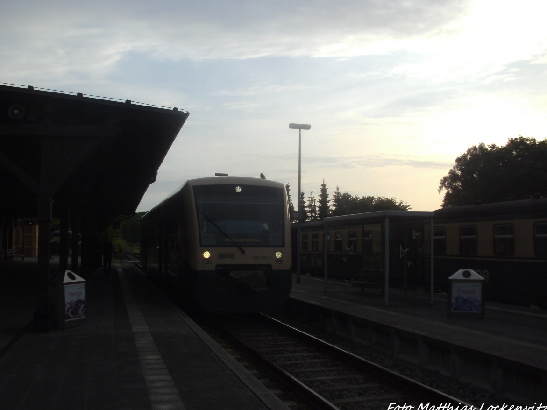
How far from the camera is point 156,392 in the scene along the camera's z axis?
232 inches

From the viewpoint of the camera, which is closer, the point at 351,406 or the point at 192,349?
the point at 351,406

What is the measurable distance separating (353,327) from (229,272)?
2712 millimetres

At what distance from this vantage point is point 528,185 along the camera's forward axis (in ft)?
159

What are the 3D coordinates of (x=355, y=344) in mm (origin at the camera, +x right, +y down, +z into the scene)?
(1560, 2671, 10690)

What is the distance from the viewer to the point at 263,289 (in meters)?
11.4

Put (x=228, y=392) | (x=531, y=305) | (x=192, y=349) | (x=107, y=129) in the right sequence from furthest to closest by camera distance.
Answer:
1. (x=531, y=305)
2. (x=107, y=129)
3. (x=192, y=349)
4. (x=228, y=392)

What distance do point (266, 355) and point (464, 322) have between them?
166 inches

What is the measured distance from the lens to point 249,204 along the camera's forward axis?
11850 mm

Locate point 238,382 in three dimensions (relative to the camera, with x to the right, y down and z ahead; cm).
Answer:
(-39, 200, 629)

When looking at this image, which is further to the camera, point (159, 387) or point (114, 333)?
point (114, 333)

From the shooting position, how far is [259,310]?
11.4 metres

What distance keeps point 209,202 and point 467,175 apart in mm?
48255

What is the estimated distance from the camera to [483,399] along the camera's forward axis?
22.9ft

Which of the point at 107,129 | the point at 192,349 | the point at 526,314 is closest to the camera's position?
the point at 192,349

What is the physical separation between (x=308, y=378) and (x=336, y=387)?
64 cm

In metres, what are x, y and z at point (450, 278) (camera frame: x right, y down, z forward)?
(3.70, 1.54, 11.74)

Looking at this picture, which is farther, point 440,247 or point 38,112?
point 440,247

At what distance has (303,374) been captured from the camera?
8062mm

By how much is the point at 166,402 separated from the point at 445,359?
441cm

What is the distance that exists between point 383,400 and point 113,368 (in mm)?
3331

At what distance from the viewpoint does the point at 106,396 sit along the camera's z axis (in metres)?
5.76

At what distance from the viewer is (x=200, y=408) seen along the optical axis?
212 inches
